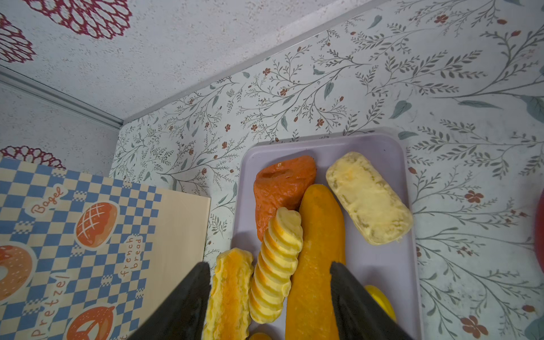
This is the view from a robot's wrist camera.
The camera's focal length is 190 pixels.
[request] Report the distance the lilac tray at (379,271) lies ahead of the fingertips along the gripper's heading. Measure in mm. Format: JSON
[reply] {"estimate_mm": 95}
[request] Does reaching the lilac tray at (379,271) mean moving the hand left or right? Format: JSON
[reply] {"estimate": "right"}
